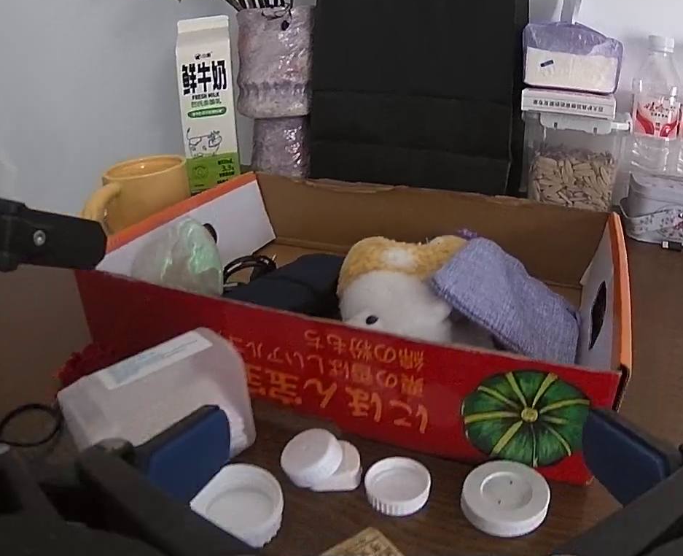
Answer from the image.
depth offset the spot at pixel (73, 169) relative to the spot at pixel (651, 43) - 572 millimetres.
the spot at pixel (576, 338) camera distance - 324 millimetres.
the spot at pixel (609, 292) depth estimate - 290 millimetres.
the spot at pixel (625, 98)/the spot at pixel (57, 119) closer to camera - The spot at pixel (625, 98).
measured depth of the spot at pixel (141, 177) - 502 millimetres.
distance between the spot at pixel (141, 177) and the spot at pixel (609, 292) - 426 millimetres.
